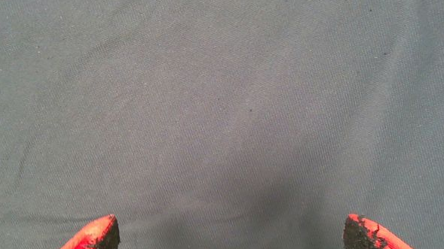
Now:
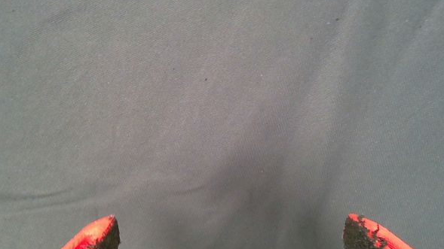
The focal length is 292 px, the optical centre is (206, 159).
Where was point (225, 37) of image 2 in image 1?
[271, 69]
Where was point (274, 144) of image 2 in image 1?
[316, 176]
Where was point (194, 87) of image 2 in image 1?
[238, 118]
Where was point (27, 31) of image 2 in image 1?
[75, 59]
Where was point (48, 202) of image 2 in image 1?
hidden
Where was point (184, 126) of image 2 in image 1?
[227, 156]
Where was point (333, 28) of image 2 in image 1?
[381, 62]
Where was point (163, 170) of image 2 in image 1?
[204, 198]
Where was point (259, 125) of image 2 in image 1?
[302, 157]
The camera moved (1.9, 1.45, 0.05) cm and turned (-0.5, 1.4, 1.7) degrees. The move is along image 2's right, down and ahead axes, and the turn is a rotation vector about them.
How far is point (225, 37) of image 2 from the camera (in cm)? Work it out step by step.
In image 1: (271, 69)
Lens distortion: small
With the camera's turn undone = (271, 69) rotated by (0.5, -1.4, -1.7) degrees = (261, 65)
Disparity in x = 261 - 225 = 36 px
Pixels from centre = 261 - 206 = 55 px
Depth = (focal length × move right - pixels from centre × move ahead) / disparity = (292 × 1.9 - 55 × 0.05) / 36 = (554.8 - 2.75) / 36 = 552.05 / 36 = 15.3 cm
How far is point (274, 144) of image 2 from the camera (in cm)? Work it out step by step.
In image 1: (316, 176)
Lens distortion: small
With the camera's turn undone = (316, 176) rotated by (0.5, -1.4, -1.7) degrees = (308, 170)
Disparity in x = 308 - 274 = 34 px
Pixels from centre = 308 - 206 = 102 px
Depth = (focal length × move right - pixels from centre × move ahead) / disparity = (292 × 1.9 - 102 × 0.05) / 34 = (554.8 - 5.1) / 34 = 549.7 / 34 = 16.2 cm
